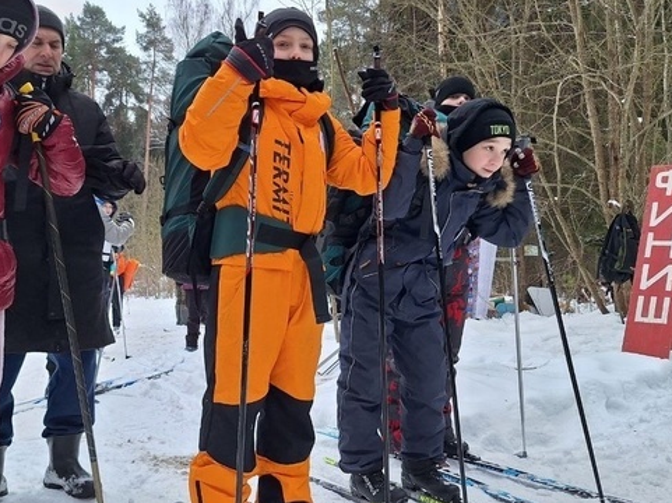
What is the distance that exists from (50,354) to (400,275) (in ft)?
5.68

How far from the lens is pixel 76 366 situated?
2525mm

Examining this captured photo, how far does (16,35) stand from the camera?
2.22 meters

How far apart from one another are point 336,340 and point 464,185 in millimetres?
4988

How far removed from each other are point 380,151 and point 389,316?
36.6 inches

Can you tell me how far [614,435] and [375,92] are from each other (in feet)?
10.6

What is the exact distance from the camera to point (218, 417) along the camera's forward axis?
8.54 ft

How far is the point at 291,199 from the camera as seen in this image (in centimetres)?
277

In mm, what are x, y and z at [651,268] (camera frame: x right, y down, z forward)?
(3014, 170, 7162)

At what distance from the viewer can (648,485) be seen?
13.7 feet

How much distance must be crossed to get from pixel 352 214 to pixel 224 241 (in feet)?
3.84

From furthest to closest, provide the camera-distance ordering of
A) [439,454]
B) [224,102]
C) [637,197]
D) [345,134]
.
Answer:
[637,197] → [439,454] → [345,134] → [224,102]

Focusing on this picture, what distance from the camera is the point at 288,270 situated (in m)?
2.73

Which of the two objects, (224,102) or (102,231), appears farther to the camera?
(102,231)

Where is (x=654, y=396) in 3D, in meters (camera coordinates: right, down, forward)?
(2.46, 1.12, 5.79)

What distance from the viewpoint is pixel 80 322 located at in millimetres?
3214

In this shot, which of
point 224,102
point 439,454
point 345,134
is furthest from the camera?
point 439,454

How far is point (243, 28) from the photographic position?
2.62 metres

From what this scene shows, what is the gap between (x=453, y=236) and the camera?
3871 mm

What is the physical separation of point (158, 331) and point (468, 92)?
8737mm

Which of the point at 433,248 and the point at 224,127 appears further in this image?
the point at 433,248

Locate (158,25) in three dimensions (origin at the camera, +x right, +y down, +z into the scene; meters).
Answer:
(-8.13, -10.32, 33.13)
